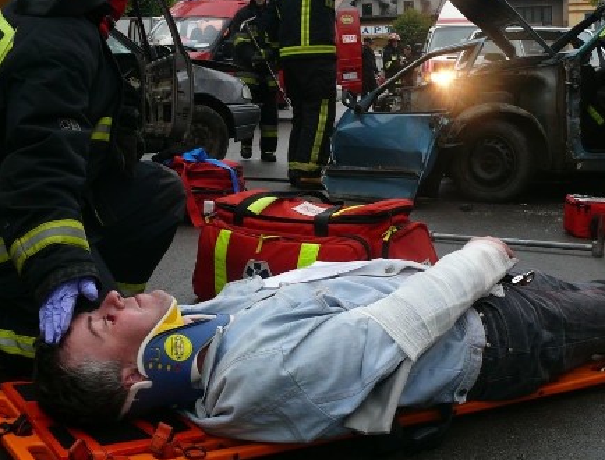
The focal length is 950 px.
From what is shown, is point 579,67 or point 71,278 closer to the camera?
point 71,278

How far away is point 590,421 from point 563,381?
160mm

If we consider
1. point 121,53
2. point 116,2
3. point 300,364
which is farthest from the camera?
point 121,53

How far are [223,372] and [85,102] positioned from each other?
970mm

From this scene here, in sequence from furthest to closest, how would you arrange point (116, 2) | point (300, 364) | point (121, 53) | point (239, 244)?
point (121, 53)
point (239, 244)
point (116, 2)
point (300, 364)

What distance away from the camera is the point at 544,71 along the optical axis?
7432mm

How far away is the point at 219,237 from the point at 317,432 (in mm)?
1713

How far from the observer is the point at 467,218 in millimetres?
7136

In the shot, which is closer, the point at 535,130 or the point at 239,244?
the point at 239,244

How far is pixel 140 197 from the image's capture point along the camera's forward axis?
3.77m

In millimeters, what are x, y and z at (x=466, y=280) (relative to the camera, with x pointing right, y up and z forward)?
(482, -149, 2840)

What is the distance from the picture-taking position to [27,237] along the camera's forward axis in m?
2.70

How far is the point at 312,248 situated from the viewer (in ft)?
13.2

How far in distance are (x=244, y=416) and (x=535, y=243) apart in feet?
11.6

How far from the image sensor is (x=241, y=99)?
9712mm

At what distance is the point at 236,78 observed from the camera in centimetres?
990

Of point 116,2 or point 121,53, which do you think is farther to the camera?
point 121,53

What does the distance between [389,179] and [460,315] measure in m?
4.33

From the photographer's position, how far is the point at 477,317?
292cm

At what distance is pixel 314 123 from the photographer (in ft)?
26.3

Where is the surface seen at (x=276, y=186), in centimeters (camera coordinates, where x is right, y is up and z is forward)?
(-23, 40, 865)

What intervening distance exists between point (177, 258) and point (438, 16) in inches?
153

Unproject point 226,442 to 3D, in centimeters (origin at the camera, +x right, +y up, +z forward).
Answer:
(-22, -61, 274)
